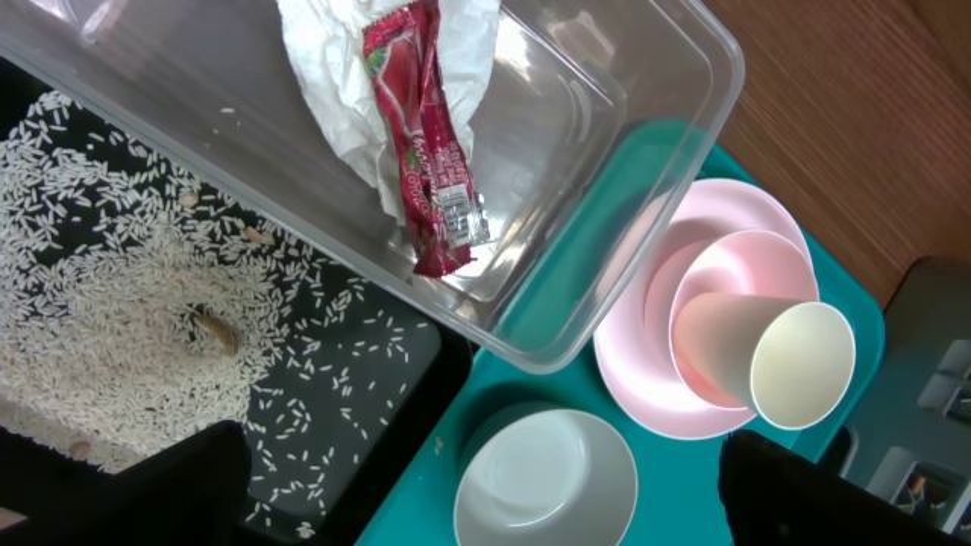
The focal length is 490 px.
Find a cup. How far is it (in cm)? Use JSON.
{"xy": [769, 346], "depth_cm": 27.5}
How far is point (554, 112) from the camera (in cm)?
31.6
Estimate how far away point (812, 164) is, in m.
0.383
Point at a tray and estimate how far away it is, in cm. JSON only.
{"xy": [678, 517], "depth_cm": 38.8}
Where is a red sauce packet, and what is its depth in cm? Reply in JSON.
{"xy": [443, 213], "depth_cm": 27.0}
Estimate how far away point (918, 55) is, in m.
0.398
